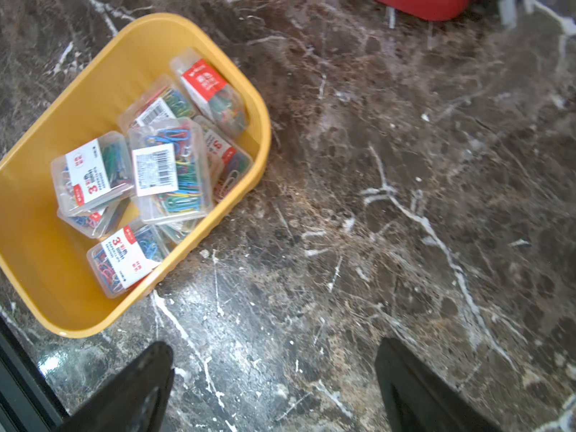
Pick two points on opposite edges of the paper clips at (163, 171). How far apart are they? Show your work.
Real size ≈ 5.3 cm
Edge pixels: (134, 175), (207, 166)
Size in pixels = sqrt((207 - 134)^2 + (175 - 166)^2) = 74 px
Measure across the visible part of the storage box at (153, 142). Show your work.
Real size ≈ 24.5 cm
Edge pixels: (13, 286), (232, 63)
Size in pixels = sqrt((232 - 13)^2 + (286 - 63)^2) = 313 px
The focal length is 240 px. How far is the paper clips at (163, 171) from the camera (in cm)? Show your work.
Depth = focal length * real size / size in pixels = 240 * 5.3 / 74 = 17.2 cm
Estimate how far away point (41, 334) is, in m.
0.27
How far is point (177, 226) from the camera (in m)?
0.20
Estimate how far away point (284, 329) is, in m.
0.24
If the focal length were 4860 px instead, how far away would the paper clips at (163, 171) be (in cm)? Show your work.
Depth = focal length * real size / size in pixels = 4860 * 5.3 / 74 = 348.1 cm
